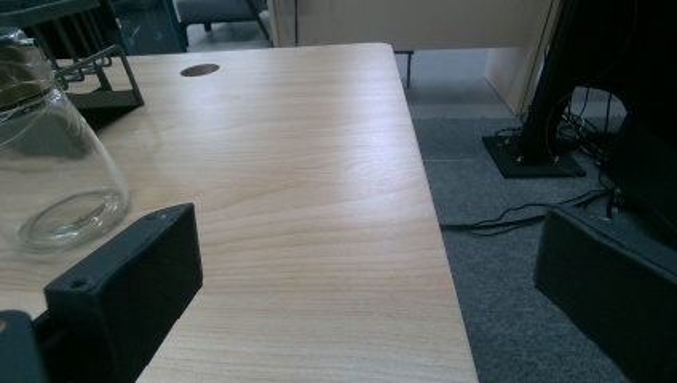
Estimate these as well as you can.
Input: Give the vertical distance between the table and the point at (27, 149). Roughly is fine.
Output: 60 mm
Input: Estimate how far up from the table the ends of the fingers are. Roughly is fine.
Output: 61 mm
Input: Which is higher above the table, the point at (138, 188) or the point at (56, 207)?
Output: the point at (56, 207)
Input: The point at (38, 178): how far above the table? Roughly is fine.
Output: 46 mm
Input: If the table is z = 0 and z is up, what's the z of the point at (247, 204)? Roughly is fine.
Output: 0 mm
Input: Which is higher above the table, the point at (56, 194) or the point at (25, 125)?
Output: the point at (25, 125)
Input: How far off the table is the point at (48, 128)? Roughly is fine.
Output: 65 mm
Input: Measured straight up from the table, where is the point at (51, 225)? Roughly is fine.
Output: 20 mm
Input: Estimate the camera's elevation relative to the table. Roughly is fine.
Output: 135 mm
